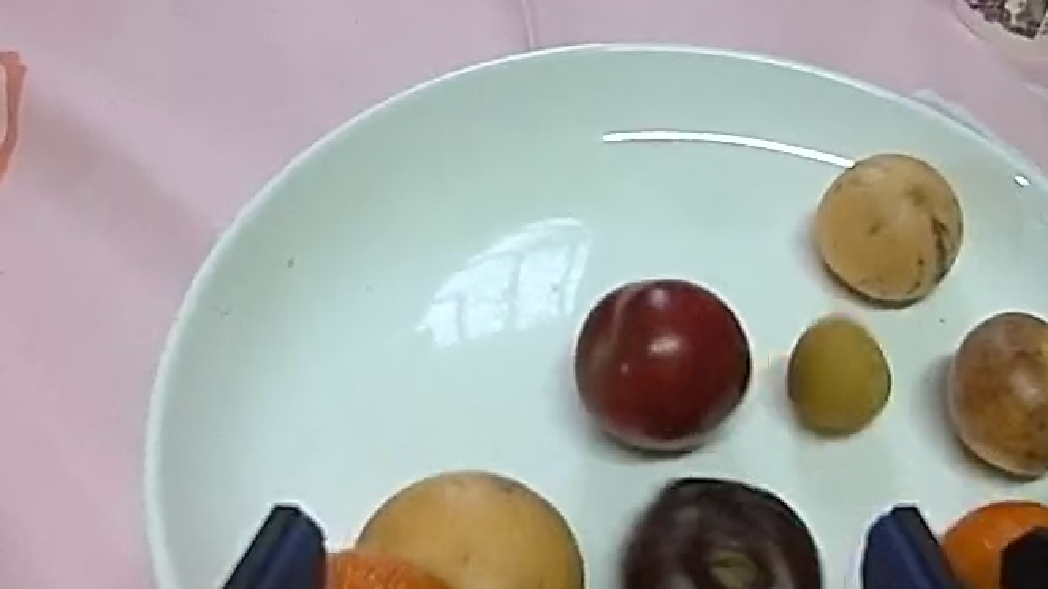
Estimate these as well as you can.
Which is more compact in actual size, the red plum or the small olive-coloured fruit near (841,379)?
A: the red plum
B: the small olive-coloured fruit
B
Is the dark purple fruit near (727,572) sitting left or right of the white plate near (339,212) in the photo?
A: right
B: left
A
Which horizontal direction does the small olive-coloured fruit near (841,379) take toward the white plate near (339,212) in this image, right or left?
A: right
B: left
B
